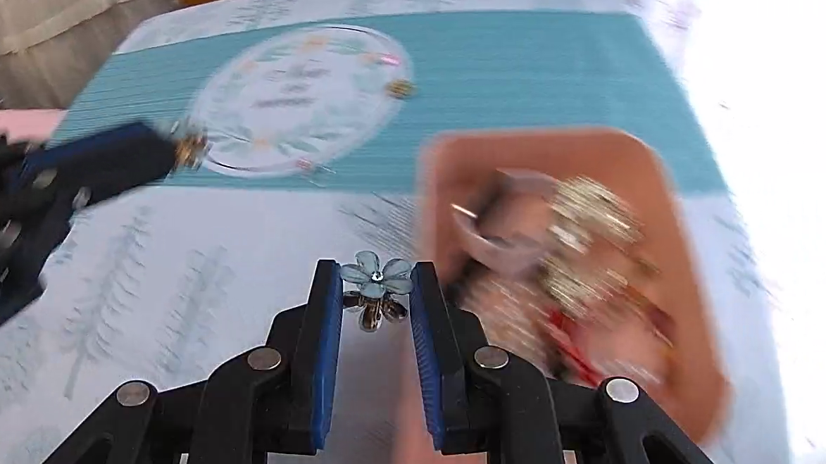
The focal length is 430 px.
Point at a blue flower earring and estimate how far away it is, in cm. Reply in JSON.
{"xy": [375, 283], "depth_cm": 12.3}
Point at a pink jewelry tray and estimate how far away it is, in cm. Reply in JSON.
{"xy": [458, 162], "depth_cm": 23.5}
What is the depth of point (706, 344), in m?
0.132
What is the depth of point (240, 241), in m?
0.265
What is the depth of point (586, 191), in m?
0.192
